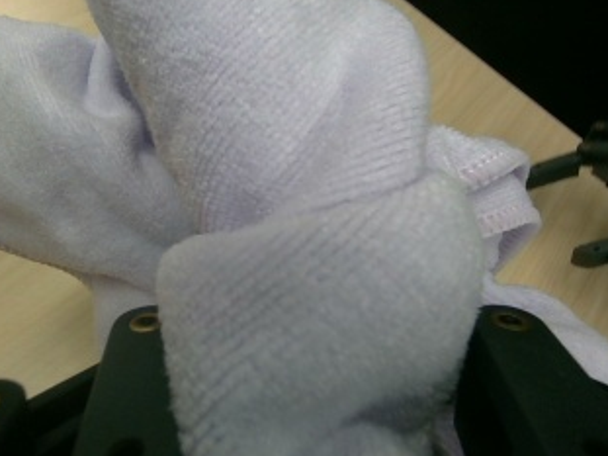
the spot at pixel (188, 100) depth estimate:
2.7 inches
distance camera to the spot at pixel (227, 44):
2.6 inches
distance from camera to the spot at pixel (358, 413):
2.5 inches
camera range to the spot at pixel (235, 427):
2.2 inches
